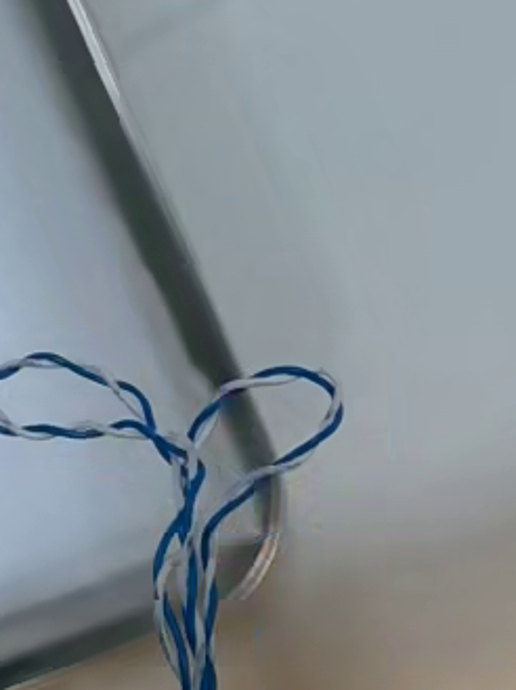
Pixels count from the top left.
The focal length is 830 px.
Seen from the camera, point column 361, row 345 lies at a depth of 242 mm.
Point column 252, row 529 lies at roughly 249 mm from the camera.
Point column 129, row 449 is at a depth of 243 mm.
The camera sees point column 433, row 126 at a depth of 236 mm.
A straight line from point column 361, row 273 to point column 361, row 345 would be 20 mm long.
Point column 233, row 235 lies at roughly 240 mm from the camera.
